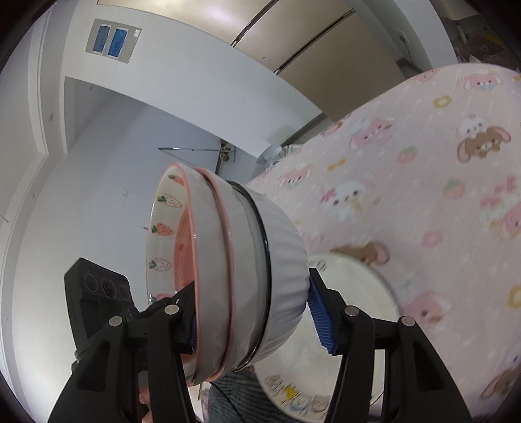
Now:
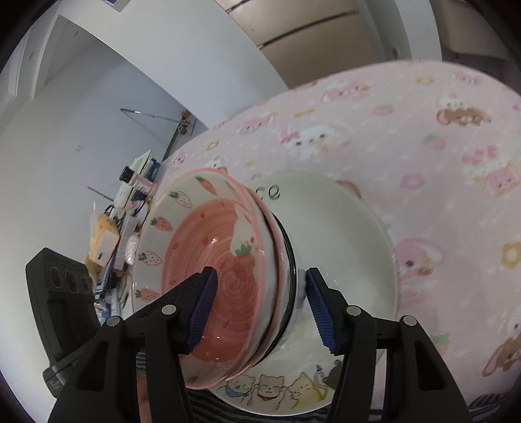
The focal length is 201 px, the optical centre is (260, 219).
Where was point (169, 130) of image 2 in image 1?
[211, 160]
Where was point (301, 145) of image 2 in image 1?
[338, 204]
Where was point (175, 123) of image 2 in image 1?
[216, 152]
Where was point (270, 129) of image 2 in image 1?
[309, 185]
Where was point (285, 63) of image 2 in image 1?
[305, 83]
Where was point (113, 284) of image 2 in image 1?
hidden
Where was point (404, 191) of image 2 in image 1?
[424, 249]
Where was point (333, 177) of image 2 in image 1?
[367, 239]
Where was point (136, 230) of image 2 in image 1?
hidden
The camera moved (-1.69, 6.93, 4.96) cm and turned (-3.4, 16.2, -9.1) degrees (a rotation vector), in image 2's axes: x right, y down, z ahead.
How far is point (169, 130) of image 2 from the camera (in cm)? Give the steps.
In image 1: (211, 160)
Lens distortion: too large to triangulate
Depth ≈ 265.7 cm
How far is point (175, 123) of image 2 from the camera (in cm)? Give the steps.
In image 1: (216, 152)
Lens distortion: too large to triangulate
Depth ≈ 273.8 cm
